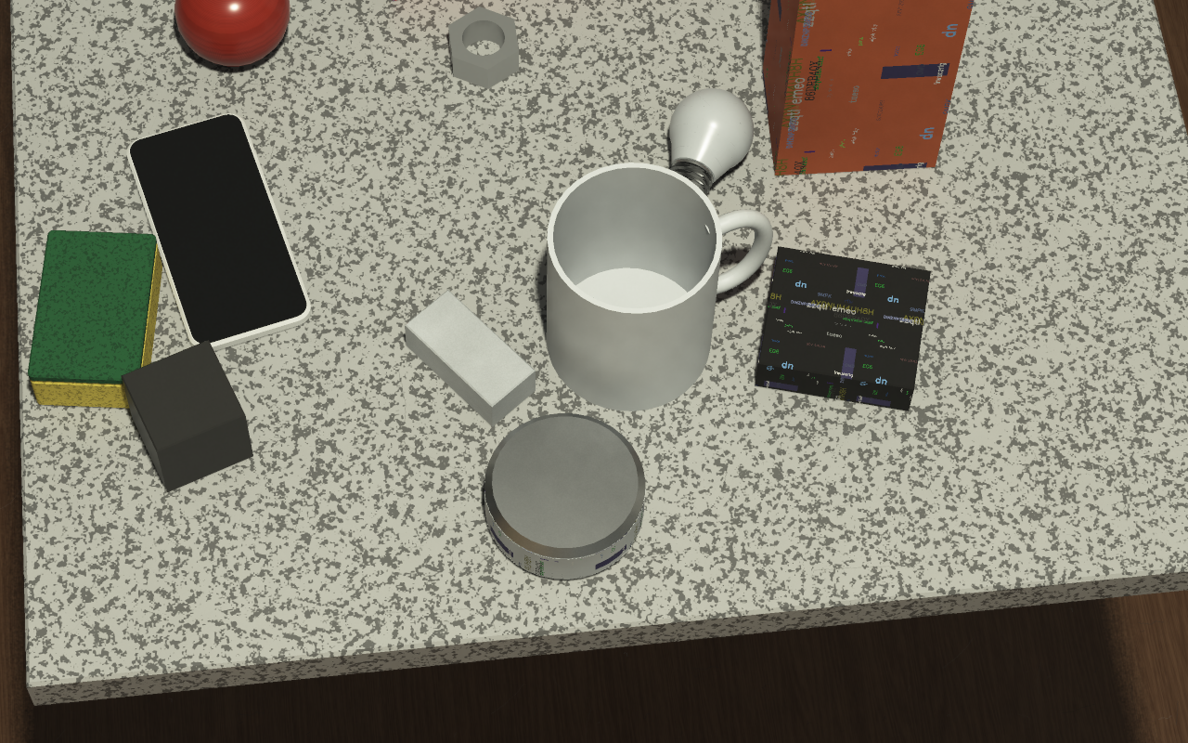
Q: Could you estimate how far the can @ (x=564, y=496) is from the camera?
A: 1.5 m
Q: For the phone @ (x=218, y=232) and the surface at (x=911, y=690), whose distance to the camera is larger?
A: the surface at (x=911, y=690)
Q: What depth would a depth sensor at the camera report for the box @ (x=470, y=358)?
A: 1.5 m
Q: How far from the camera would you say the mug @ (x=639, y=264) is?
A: 1.6 m
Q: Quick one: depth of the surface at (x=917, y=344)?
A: 1.5 m
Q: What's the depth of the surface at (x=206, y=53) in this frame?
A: 1.6 m
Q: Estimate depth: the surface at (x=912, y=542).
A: 1.5 m
